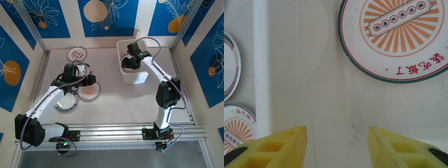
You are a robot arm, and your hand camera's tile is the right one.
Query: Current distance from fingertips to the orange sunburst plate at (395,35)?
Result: I'd put it at 18.6 cm.
